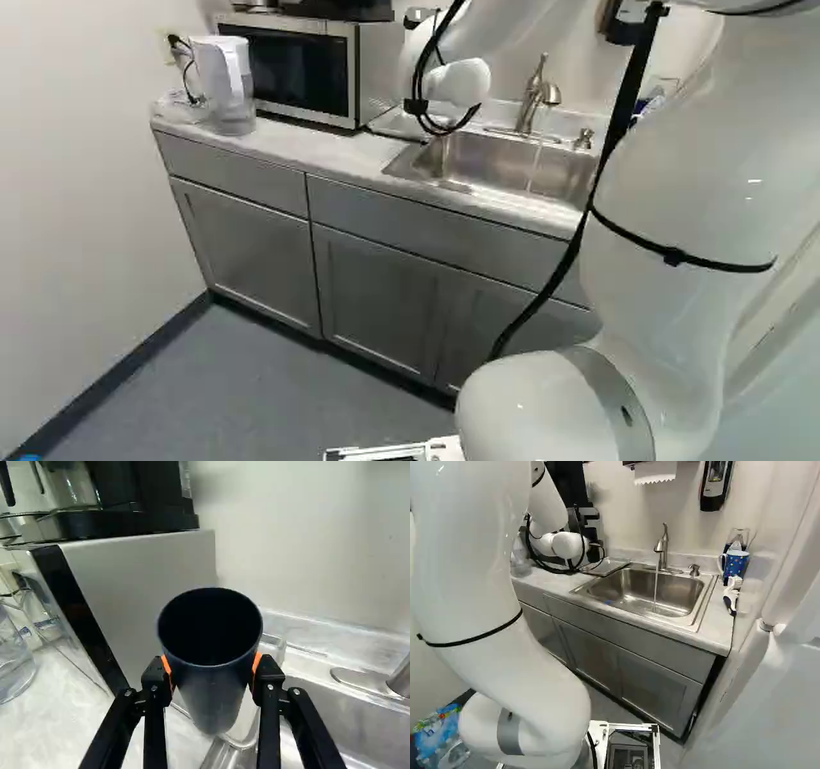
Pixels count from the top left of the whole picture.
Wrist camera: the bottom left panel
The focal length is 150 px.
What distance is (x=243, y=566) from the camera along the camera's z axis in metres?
0.481

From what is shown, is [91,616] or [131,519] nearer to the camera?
[91,616]

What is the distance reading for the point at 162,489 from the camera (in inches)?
11.11

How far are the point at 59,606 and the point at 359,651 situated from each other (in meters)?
0.619

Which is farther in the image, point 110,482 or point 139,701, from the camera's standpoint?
point 110,482

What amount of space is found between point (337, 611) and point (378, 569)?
12.5 cm

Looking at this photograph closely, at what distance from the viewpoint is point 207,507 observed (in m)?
0.450

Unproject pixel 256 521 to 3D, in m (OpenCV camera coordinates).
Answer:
(0.122, -0.271, 0.404)

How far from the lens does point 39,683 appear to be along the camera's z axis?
0.394 m

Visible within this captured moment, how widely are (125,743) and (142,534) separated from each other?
0.296 meters

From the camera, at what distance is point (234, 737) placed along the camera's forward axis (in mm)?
262

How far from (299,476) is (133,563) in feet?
1.305

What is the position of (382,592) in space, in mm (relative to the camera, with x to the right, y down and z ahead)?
(399, -68, 341)

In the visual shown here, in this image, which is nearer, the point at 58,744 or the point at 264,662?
the point at 264,662

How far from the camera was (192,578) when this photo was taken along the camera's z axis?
374 millimetres

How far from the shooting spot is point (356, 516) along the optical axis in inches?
12.06

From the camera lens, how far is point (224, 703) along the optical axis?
0.124m
